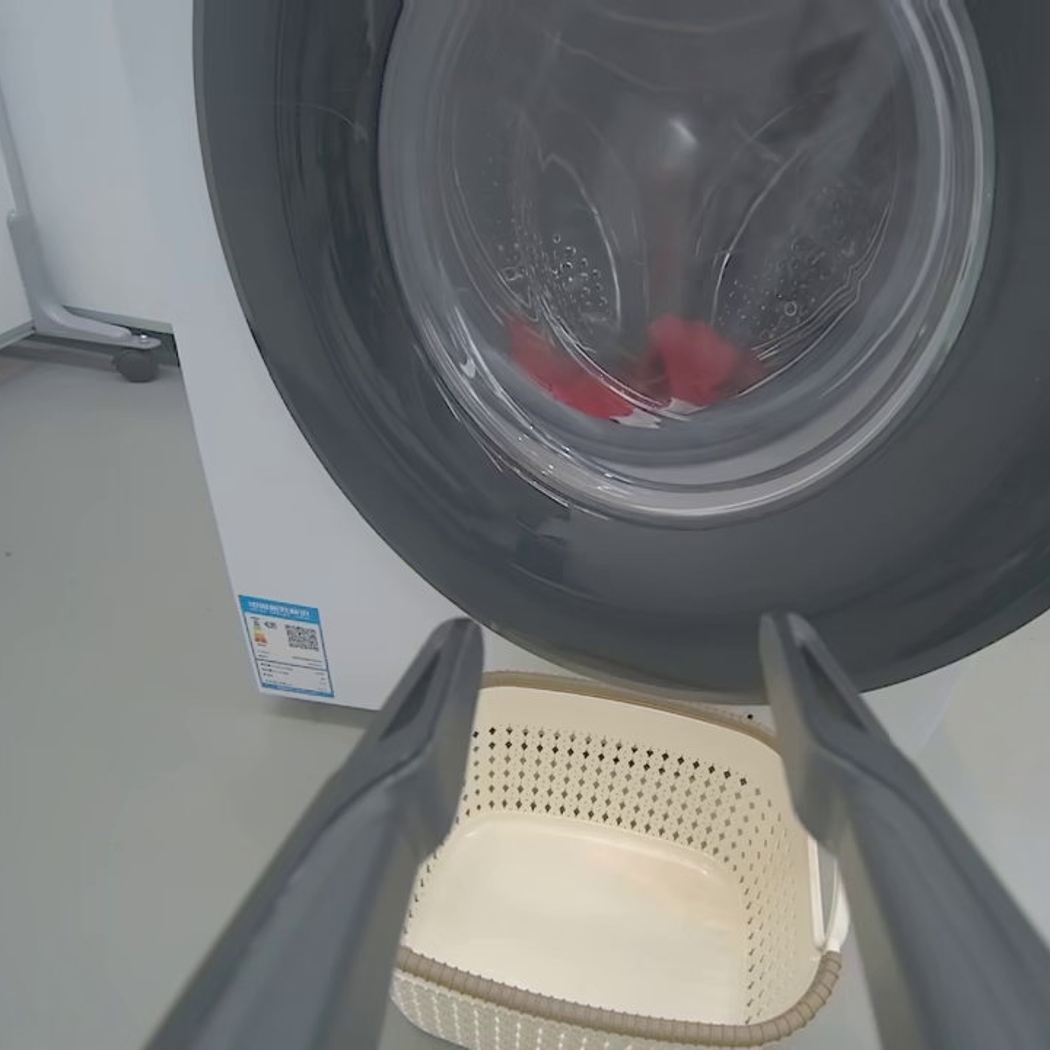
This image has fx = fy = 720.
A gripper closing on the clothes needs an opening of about 51mm.
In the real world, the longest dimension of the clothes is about 73mm.
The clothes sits 487mm from the camera.
